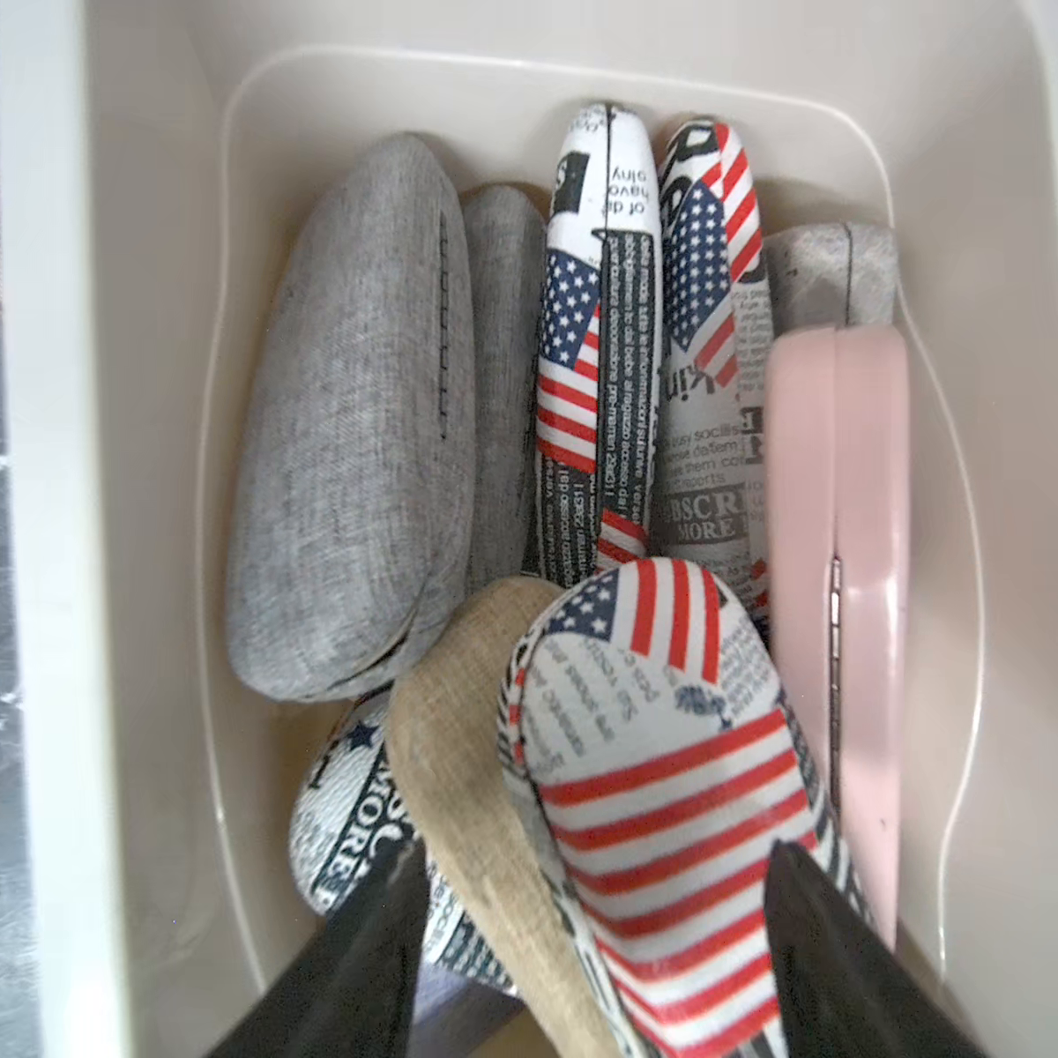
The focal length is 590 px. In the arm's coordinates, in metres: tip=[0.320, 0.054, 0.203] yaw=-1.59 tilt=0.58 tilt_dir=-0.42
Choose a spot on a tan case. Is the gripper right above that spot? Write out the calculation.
Tan case: pixel (466, 732)
Going straight down, the gripper lands at: (599, 848)
Error right in the picture ≈ -0.022 m
Error up in the picture ≈ 0.013 m
Picture right, in the arm's axes = (cos(yaw), sin(yaw)) = (cos(-1.59), sin(-1.59)) = (-0.019, -1.000)
Picture up, in the arm's axes = (-sin(yaw), cos(yaw)) = (1.000, -0.019)
Move = error right · picture right + error up · picture up = -0.022 · (-0.019, -1.000) + 0.013 · (1.000, -0.019) = (0.013, 0.022) m
Goal = tip + move = (0.320, 0.054) + (0.013, 0.022) = (0.333, 0.076) m
Length of the move = √(0.013² + 0.022²) = 0.026 m
Lined up (within 0.02 m)? 0.026 ≥ 0.02, so no
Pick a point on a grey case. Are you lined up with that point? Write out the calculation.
Grey case: pixel (359, 413)
Going straight down, the gripper lands at: (599, 848)
Error right in the picture ≈ -0.044 m
Error up in the picture ≈ 0.073 m
Picture right, in the arm's axes = (cos(yaw), sin(yaw)) = (cos(-1.59), sin(-1.59)) = (-0.019, -1.000)
Picture up, in the arm's axes = (-sin(yaw), cos(yaw)) = (1.000, -0.019)
Move = error right · picture right + error up · picture up = -0.044 · (-0.019, -1.000) + 0.073 · (1.000, -0.019) = (0.074, 0.043) m
Goal = tip + move = (0.320, 0.054) + (0.074, 0.043) = (0.394, 0.097) m
Length of the move = √(0.074² + 0.043²) = 0.086 m
Lined up (within 0.02 m)? 0.086 ≥ 0.02, so no
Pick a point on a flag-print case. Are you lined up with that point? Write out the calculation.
Flag-print case: pixel (659, 805)
Going straight down, the gripper lands at: (599, 848)
Error right in the picture ≈ 0.011 m
Error up in the picture ≈ 0.005 m
Picture right, in the arm's axes = (cos(yaw), sin(yaw)) = (cos(-1.59), sin(-1.59)) = (-0.019, -1.000)
Picture up, in the arm's axes = (-sin(yaw), cos(yaw)) = (1.000, -0.019)
Move = error right · picture right + error up · picture up = 0.011 · (-0.019, -1.000) + 0.005 · (1.000, -0.019) = (0.005, -0.011) m
Goal = tip + move = (0.320, 0.054) + (0.005, -0.011) = (0.325, 0.043) m
Length of the move = √(0.005² + (-0.011)²) = 0.012 m
Lined up (within 0.02 m)? 0.012 < 0.02, so yes
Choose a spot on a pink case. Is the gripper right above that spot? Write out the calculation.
Pink case: pixel (861, 568)
Going straight down, the gripper lands at: (599, 848)
Error right in the picture ≈ 0.060 m
Error up in the picture ≈ 0.045 m
Picture right, in the arm's axes = (cos(yaw), sin(yaw)) = (cos(-1.59), sin(-1.59)) = (-0.019, -1.000)
Picture up, in the arm's axes = (-sin(yaw), cos(yaw)) = (1.000, -0.019)
Move = error right · picture right + error up · picture up = 0.060 · (-0.019, -1.000) + 0.045 · (1.000, -0.019) = (0.044, -0.061) m
Goal = tip + move = (0.320, 0.054) + (0.044, -0.061) = (0.364, -0.007) m
Length of the move = √(0.044² + (-0.061)²) = 0.075 m
Lined up (within 0.02 m)? 0.075 ≥ 0.02, so no
